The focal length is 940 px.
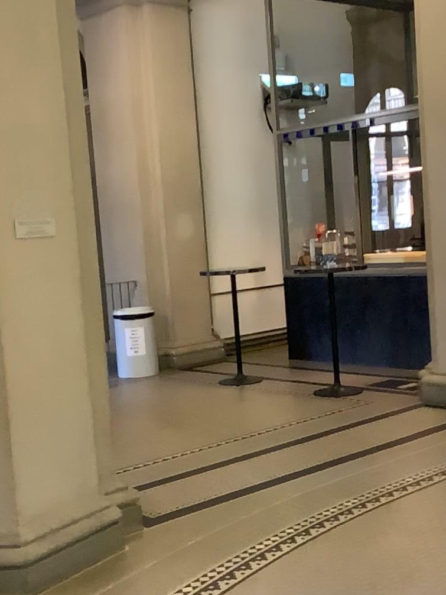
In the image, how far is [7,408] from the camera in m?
4.14

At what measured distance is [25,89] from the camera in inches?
167

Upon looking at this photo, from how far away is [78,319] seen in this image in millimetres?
4498

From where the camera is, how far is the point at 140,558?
4.39 m

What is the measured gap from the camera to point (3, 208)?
4.13 metres
